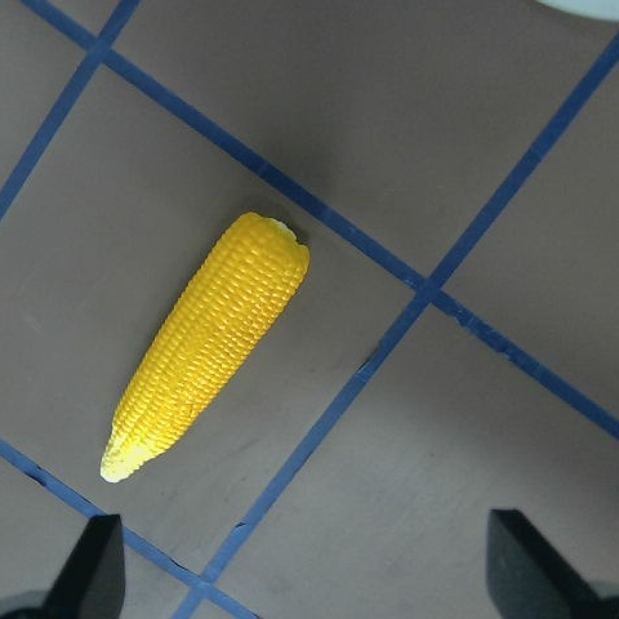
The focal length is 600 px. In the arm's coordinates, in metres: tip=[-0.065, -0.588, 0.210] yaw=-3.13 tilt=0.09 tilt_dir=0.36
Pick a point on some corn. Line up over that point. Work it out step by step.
Corn: at (254, 270)
Where the gripper would land: (303, 360)
Error right in the picture ≈ -0.025 m
Error up in the picture ≈ 0.058 m
Picture right, in the arm's axes = (cos(yaw), sin(yaw)) = (cos(-3.13), sin(-3.13)) = (-1.000, -0.012)
Picture up, in the arm's axes = (-sin(yaw), cos(yaw)) = (0.012, -1.000)
Move = error right × picture right + error up × picture up = -0.025 × (-1.000, -0.012) + 0.058 × (0.012, -1.000) = (0.026, -0.058) m
Target = tip + move = (-0.065, -0.588) + (0.026, -0.058) = (-0.039, -0.646) m
Length of the move = √(0.026² + (-0.058)²) = 0.064 m
Lined up before moving (within 0.02 m)? 0.064 ≥ 0.02, so no
